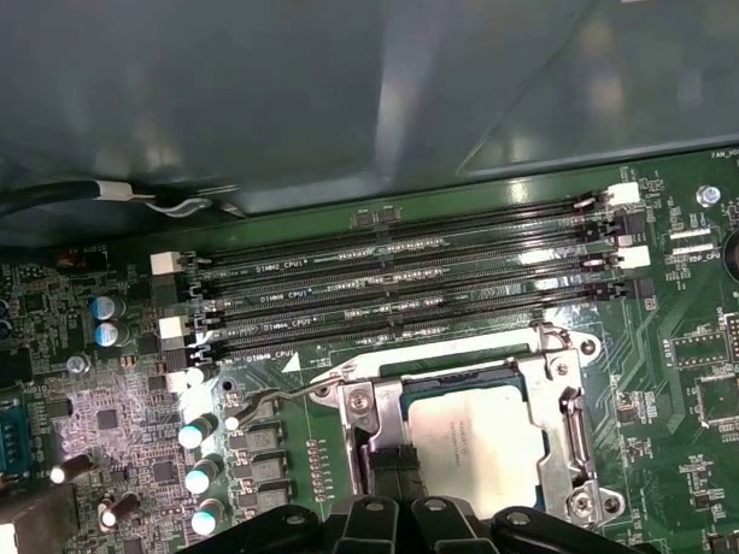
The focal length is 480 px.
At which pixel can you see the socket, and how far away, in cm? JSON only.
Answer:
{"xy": [573, 407], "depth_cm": 16.0}

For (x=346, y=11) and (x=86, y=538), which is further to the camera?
(x=86, y=538)

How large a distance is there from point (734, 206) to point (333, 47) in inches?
6.64

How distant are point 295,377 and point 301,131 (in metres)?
0.089

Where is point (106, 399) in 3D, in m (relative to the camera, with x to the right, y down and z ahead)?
(-0.091, 0.042, 0.163)

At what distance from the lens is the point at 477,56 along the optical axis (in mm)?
80

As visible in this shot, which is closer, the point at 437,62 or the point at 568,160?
the point at 437,62

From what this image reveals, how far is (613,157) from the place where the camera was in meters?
0.165

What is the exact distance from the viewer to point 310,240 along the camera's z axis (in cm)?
16.5

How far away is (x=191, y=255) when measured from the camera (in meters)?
0.154

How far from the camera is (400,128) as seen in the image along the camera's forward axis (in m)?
0.110

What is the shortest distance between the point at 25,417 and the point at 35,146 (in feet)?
0.376

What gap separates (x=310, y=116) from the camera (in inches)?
3.84

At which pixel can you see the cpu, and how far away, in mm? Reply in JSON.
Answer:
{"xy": [475, 447], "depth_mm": 158}

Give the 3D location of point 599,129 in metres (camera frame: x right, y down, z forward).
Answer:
(0.064, -0.041, 0.132)

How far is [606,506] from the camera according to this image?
0.166 m

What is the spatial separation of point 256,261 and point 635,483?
15.4 cm

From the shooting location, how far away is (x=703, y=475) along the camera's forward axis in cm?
16.7

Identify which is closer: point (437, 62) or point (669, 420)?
point (437, 62)
